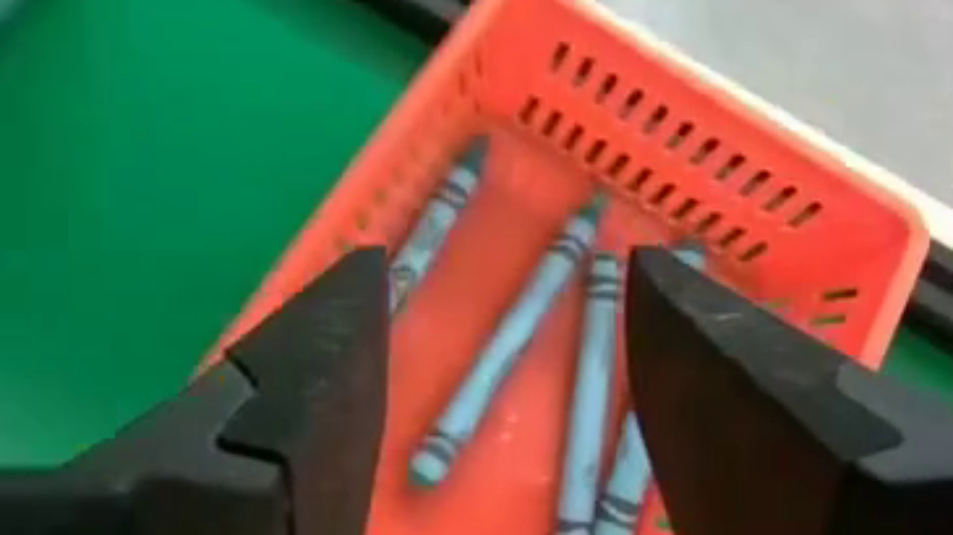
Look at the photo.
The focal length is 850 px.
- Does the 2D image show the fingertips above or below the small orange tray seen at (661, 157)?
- below
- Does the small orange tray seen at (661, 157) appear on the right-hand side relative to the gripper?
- yes
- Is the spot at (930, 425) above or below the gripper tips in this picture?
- below
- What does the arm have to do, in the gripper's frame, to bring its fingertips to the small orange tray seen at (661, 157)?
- right 0.044 m, down 0.022 m, forward 0.105 m
